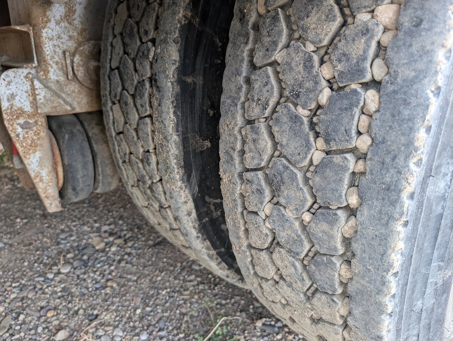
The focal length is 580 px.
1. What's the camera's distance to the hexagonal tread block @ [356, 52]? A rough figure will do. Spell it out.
four hundred fifty-six millimetres
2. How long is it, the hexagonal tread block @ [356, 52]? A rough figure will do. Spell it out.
fifty-eight millimetres
